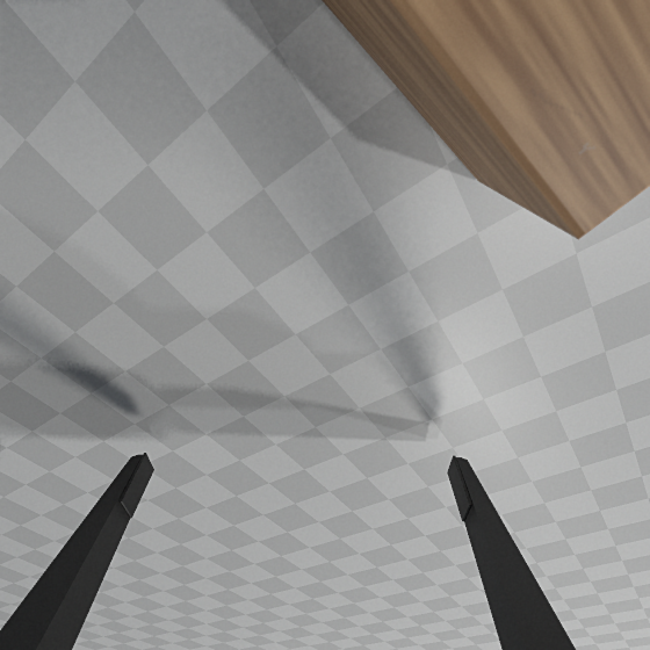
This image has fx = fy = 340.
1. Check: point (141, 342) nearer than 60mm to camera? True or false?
false
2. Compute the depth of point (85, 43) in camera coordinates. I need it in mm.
about 67mm
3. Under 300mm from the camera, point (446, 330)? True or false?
true
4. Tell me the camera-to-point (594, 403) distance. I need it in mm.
about 117mm
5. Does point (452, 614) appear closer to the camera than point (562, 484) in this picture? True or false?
false
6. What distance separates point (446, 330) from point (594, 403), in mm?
about 63mm
